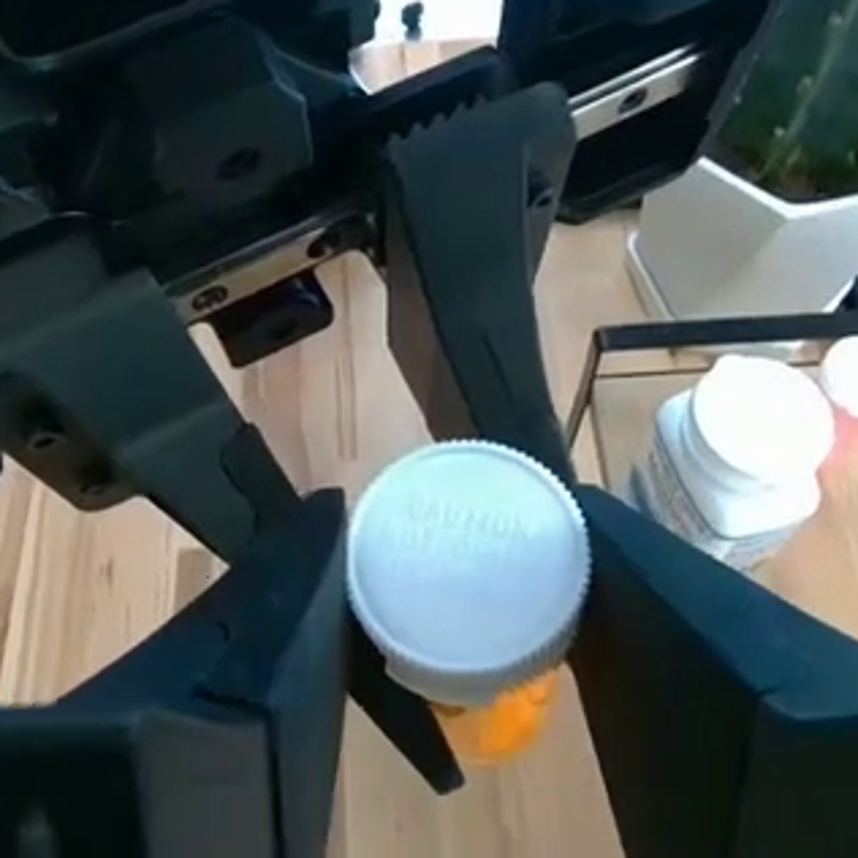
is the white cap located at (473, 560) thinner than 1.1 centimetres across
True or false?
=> False.
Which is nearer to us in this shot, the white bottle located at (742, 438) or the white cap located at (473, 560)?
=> The white cap.
